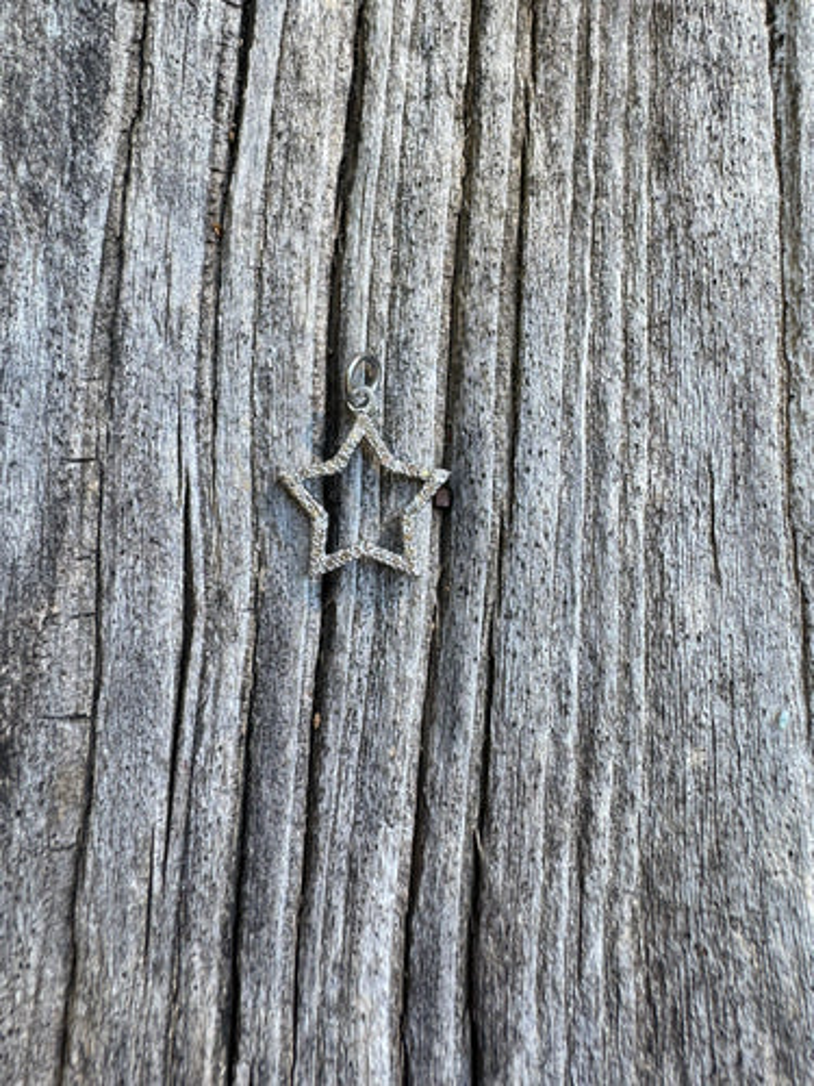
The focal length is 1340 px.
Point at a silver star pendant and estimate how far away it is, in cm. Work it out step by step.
Location: (339, 465)
Edge pixels: (361, 557), (363, 357)
Apparent span = √((363 − 361)² + (557 − 357)²) = 200 px
Actual span ≈ 1.8 cm
Distance = focal length × actual span ÷ apparent span = 1340 × 1.8 ÷ 200 = 12.1 cm
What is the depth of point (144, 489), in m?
0.12
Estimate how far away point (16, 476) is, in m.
0.12
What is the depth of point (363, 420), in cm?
12.1
